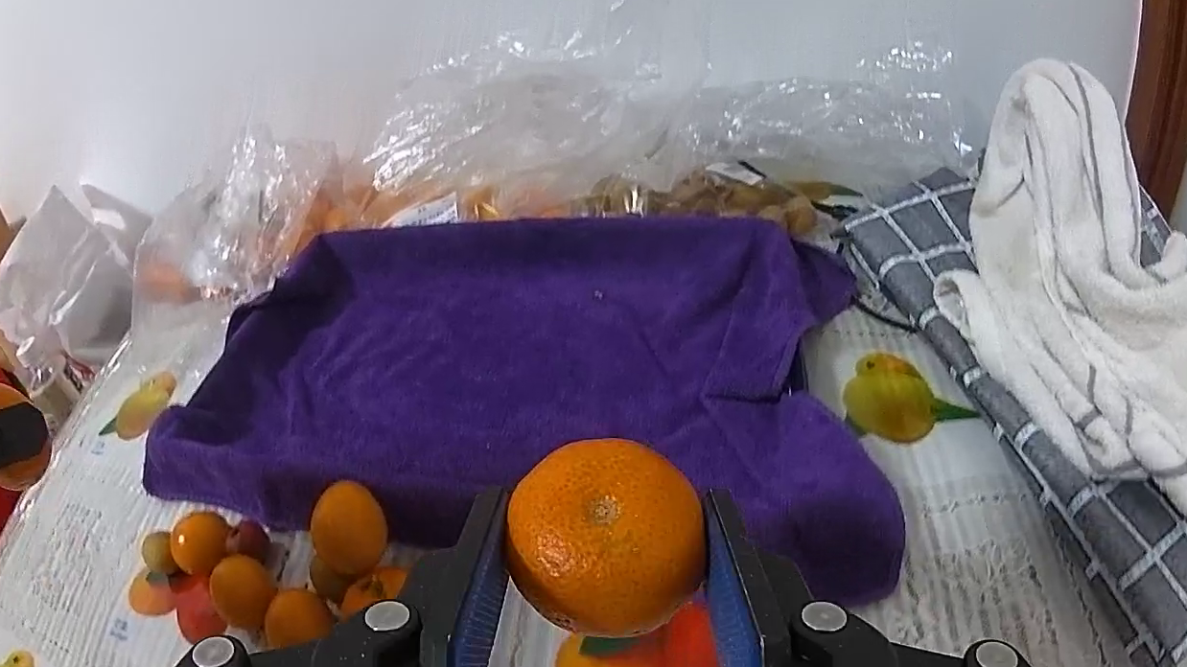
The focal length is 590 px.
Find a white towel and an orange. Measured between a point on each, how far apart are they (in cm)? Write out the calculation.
White towel: pixel (1112, 348), depth ≈ 19.6 cm
Orange: pixel (606, 525), depth ≈ 9.9 cm
Gap in the image plane ≈ 23.3 cm
Depth gap = 19.6 − 9.9 = 9.7 cm
Total distance = √(gap in the image plane² + depth gap²) = √(23.3² + 9.7²) = 25.2 cm
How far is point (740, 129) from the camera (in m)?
0.324
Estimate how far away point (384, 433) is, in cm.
29.2
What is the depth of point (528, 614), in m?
0.219
